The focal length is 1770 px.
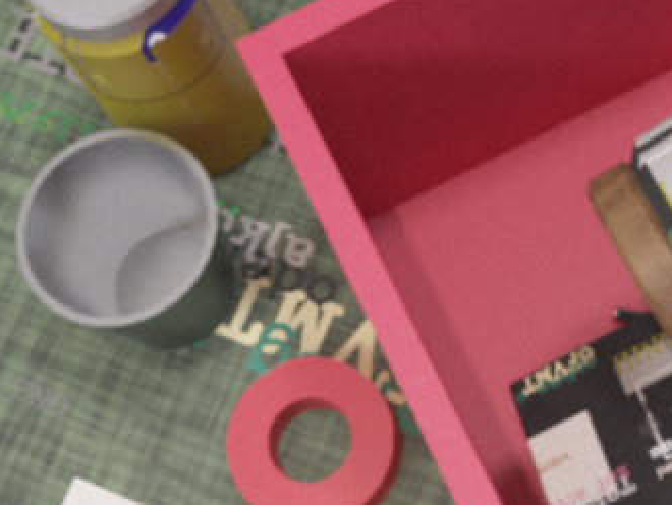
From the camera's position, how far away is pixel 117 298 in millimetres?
706

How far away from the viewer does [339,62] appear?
563mm

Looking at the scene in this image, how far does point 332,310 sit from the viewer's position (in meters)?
0.693

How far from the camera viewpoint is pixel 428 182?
2.260 ft

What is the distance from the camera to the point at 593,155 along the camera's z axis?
69.0cm

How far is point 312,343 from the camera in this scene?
0.691 metres

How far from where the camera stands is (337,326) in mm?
691

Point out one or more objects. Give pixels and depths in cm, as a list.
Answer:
- cup [129, 241]: 70.6 cm
